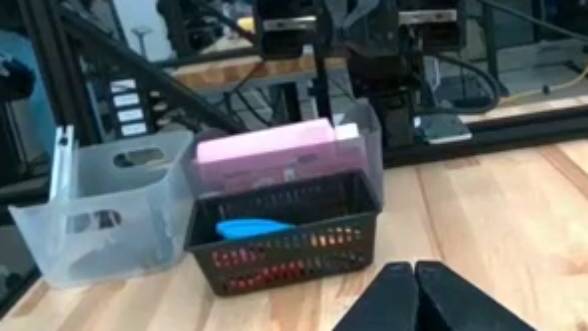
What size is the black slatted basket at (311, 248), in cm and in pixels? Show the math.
Physical size ~ 14.3 cm
Opposite edges: (191, 252), (375, 217)
Size in the image = sqrt((375 - 191)**2 + (252 - 217)**2) = 187 px
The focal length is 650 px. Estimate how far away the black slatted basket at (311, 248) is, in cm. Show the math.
Depth = focal length * physical size / size in the image = 650 * 14.3 / 187 = 49.7 cm
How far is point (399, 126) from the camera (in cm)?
74.6
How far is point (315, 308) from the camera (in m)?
0.485
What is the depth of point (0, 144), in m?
3.747
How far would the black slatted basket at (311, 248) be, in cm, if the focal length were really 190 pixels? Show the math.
Depth = focal length * physical size / size in the image = 190 * 14.3 / 187 = 14.5 cm
